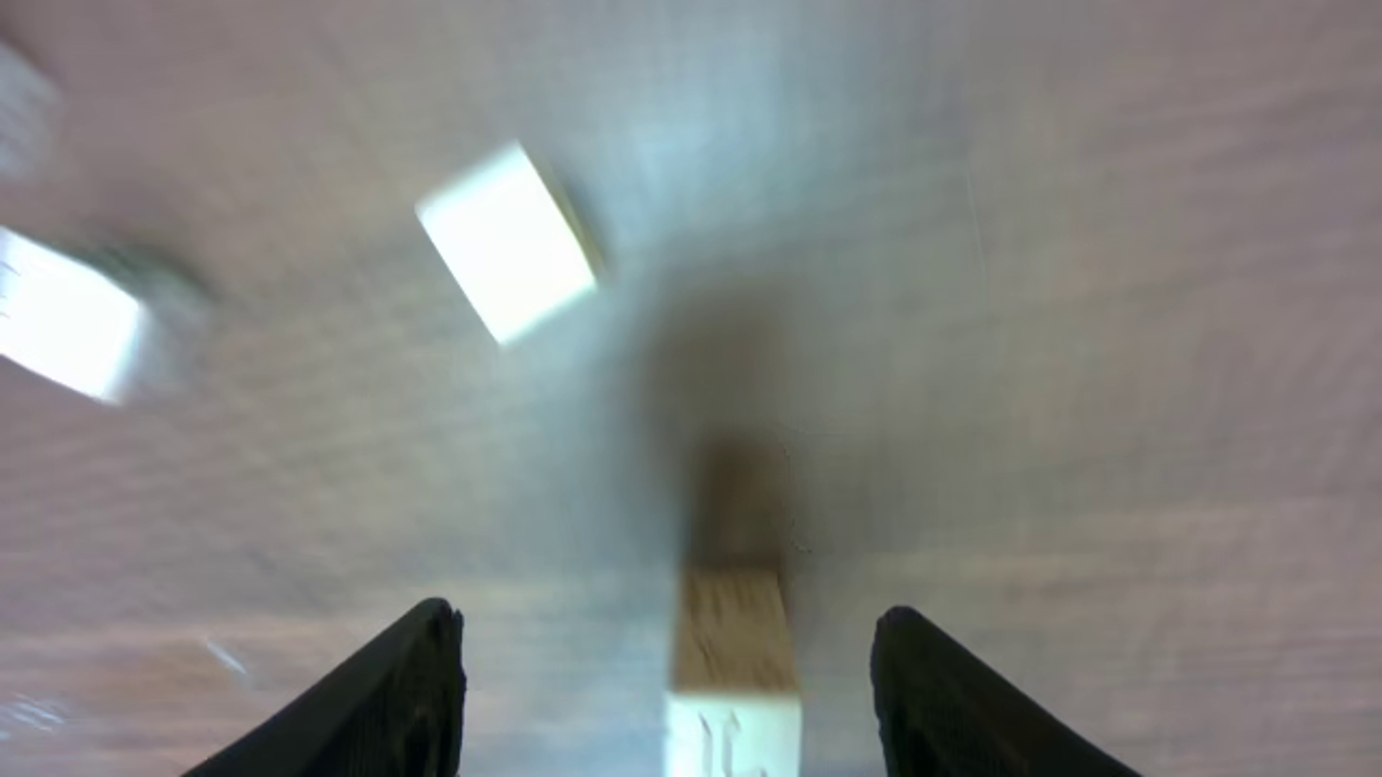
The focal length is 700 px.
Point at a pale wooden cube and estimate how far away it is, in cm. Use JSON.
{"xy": [737, 693], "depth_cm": 16.1}
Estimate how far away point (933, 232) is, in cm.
19.5
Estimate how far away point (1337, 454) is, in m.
0.20
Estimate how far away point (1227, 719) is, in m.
0.22
